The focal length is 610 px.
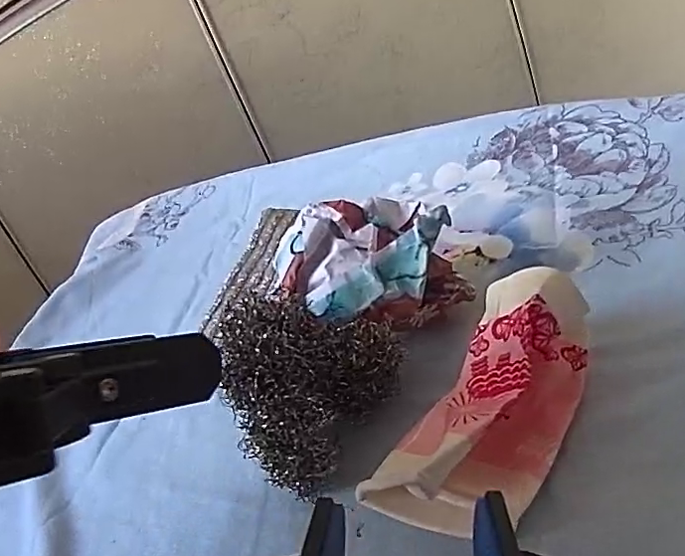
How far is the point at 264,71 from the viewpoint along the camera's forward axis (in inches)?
30.87

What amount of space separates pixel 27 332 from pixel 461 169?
0.302 meters

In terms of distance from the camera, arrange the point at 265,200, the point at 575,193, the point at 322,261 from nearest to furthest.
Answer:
1. the point at 322,261
2. the point at 575,193
3. the point at 265,200

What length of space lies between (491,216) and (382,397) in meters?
0.122

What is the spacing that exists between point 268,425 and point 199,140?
2.275ft

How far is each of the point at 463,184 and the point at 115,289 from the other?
0.787 feet

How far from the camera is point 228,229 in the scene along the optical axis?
0.401 m

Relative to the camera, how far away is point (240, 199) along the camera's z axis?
41.8 cm

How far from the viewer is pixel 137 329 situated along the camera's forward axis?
0.343 meters

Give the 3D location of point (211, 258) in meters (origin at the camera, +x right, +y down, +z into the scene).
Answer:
(-0.082, -0.013, 0.376)

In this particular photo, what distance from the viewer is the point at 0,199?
0.793m

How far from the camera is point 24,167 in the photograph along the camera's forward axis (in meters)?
0.780

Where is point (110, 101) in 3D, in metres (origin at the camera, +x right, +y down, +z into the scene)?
(-0.314, -0.242, 0.765)

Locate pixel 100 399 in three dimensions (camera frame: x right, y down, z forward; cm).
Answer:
(-5.8, 2.7, 13.6)

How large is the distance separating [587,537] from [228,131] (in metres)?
0.757

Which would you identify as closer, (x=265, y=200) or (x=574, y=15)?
(x=265, y=200)

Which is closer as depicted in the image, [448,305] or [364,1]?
[448,305]

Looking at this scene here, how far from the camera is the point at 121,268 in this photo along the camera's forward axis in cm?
42.0

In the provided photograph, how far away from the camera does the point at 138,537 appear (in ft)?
0.695

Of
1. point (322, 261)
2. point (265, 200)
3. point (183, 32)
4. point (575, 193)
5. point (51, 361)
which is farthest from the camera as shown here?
point (183, 32)

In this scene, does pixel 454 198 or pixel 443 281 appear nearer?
pixel 443 281

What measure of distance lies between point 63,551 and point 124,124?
67.6 cm

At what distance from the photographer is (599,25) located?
2.662ft
